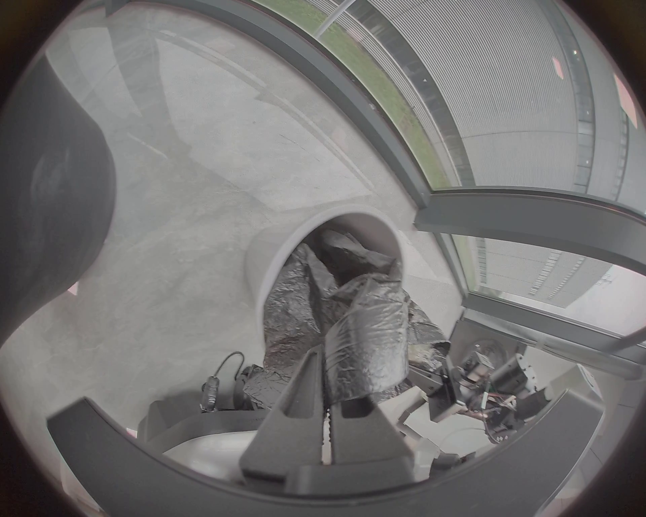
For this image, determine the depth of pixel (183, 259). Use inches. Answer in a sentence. From the lens, pixel (183, 259) is about 10.9 in away.
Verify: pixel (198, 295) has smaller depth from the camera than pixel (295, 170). yep
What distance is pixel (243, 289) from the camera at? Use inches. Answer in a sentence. The picture puts pixel (243, 289) at a depth of 14.0 in.
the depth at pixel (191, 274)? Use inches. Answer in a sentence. The estimated depth of pixel (191, 274) from the camera is 11.4 in.
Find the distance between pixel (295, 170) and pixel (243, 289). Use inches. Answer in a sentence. From pixel (295, 170) to pixel (243, 289) it is 11.4 in.
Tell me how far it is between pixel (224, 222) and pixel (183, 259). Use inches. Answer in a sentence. Pixel (183, 259) lies at a distance from pixel (224, 222) of about 4.2 in.
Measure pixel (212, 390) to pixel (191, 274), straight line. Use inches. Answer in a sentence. A straight line from pixel (212, 390) to pixel (191, 274) would be 9.0 in long.
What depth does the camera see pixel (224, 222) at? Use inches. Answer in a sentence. Pixel (224, 222) lies at roughly 12.2 in from the camera.
